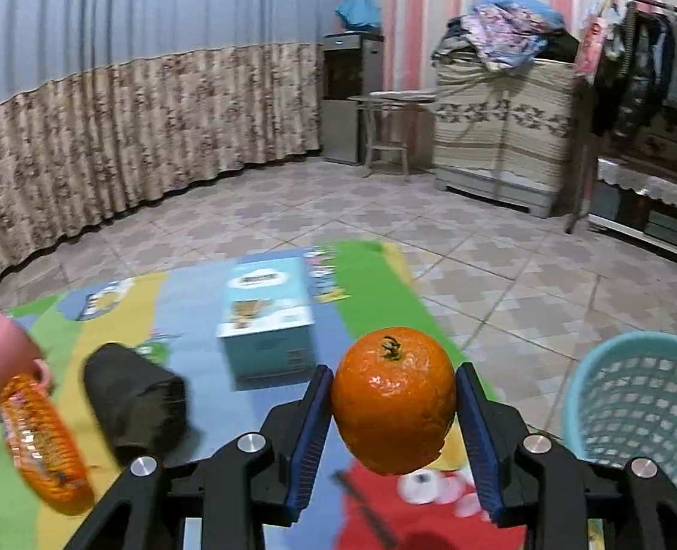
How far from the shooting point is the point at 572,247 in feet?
4.869

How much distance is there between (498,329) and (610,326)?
1.402 feet

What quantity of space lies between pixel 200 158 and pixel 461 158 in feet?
5.637

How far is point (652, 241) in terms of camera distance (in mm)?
1383

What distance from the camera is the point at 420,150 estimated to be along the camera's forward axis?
2.440 metres

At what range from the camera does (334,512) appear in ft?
0.598

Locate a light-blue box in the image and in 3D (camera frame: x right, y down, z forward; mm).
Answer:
(267, 315), at (-55, 30, 277)

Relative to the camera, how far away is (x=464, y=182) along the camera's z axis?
2008 mm

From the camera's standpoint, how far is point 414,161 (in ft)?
8.186

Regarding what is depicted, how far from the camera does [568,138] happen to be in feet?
5.078

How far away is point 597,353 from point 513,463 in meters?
0.249

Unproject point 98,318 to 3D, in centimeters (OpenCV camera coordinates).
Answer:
(-27.1, 4.5, 34.8)

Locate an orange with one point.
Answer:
(393, 400)

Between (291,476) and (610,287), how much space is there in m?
1.542

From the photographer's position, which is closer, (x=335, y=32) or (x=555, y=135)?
(x=555, y=135)

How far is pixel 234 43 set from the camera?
2131 mm

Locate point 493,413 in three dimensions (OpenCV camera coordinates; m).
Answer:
(0.037, 0.034, 0.081)

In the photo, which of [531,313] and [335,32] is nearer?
[531,313]

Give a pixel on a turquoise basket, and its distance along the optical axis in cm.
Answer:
(649, 429), 27.4 cm

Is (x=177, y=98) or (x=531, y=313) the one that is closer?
(x=531, y=313)
